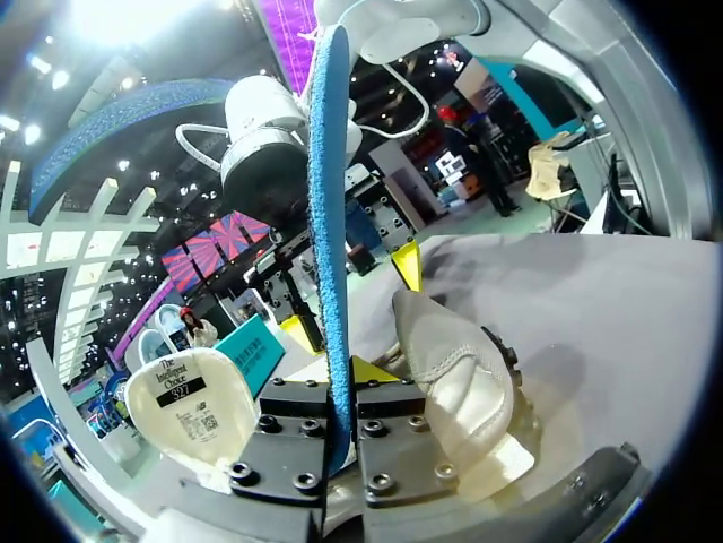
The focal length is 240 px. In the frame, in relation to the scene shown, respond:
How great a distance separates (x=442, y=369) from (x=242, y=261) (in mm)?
7329

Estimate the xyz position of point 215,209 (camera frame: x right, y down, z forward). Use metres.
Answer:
(-4.119, -1.815, 6.158)

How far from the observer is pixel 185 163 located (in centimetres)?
418.5

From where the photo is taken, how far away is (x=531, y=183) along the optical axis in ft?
4.890

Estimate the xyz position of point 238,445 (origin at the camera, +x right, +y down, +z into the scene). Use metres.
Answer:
(-0.075, 0.115, 0.113)

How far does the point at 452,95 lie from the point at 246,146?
587.2 cm

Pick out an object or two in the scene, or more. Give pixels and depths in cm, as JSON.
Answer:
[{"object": "flat foam insole", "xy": [327, 204], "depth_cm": 7.0}]

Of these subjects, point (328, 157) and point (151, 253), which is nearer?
point (328, 157)

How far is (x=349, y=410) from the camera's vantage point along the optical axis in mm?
77

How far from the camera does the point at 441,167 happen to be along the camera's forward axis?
5230 mm

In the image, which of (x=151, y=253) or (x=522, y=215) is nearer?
(x=522, y=215)

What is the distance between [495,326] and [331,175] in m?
0.222

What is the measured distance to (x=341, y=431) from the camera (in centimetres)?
7.5

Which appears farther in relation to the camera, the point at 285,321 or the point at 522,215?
the point at 522,215

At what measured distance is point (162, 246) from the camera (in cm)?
545.3

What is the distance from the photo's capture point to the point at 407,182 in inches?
227.49

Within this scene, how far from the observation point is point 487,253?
0.375 meters

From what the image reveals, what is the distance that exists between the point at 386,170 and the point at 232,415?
646.6 centimetres
